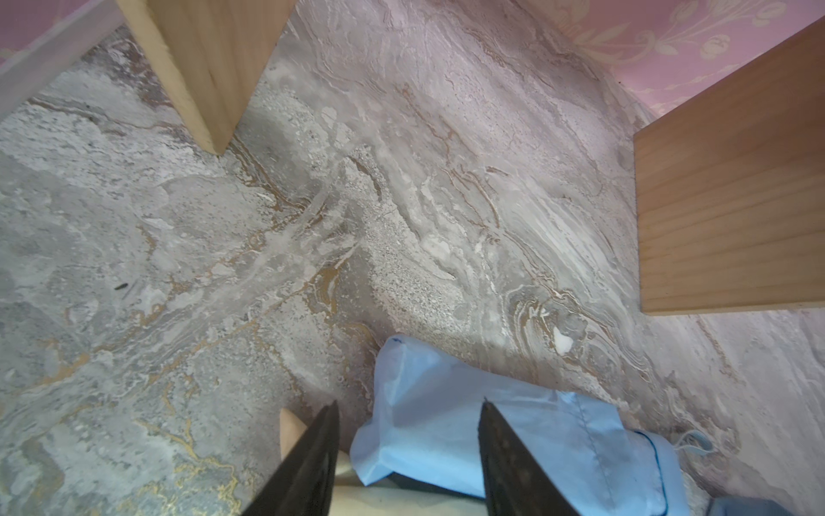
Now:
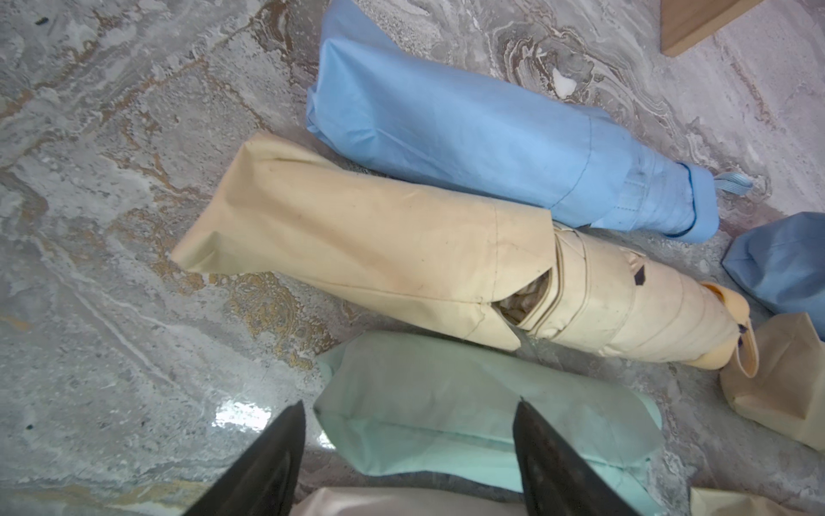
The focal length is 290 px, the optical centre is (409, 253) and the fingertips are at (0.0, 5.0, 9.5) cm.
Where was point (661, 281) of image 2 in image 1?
out of view
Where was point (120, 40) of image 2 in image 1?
[186, 303]
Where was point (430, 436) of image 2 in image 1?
out of view
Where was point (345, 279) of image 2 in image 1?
out of view
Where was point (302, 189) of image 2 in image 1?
out of view
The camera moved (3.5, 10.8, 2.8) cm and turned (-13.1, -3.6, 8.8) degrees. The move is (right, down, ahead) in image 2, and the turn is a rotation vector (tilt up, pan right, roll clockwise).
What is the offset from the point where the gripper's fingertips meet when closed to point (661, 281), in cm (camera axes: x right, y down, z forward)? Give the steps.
Same point in image 1: out of view, so can't triangulate
Estimated depth ~ 16.3 cm
Right of the camera = (x - centre x) * depth / focal length = (661 - 409) * 16.3 / 290 = 14.2 cm
Down from the camera = (y - centre y) * depth / focal length = (281 - 253) * 16.3 / 290 = 1.6 cm
Offset = (right, down, depth) - fingertips = (14.2, 1.6, 16.3) - (0.0, 5.0, 9.5) = (14.2, -3.4, 6.8) cm
If I closed now, would that point be between the fingertips? no
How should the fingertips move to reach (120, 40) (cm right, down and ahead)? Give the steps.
Same point in image 1: (186, 303)
Lens distortion: small
Without the rotation = (186, 303) rotated by (13.1, 3.6, -8.8) degrees = (223, 266)
Disparity in y = 266 - 40 = 226 px
Pixels from centre = 266 - 253 = 13 px
Depth = (focal length * move down - pixels from centre * move ahead) / disparity = (290 * 10.8 - 13 * 2.8) / 226 = (3132 - 36.4) / 226 = 3095.6 / 226 = 13.7 cm
Right of the camera ~ -13.7 cm
Down from the camera ~ -9.5 cm
Offset = (right, down, depth) - fingertips = (-13.7, -9.5, 13.7) - (0.0, 5.0, 9.5) = (-13.7, -14.5, 4.2) cm
If I closed now, would that point be between the fingertips? no
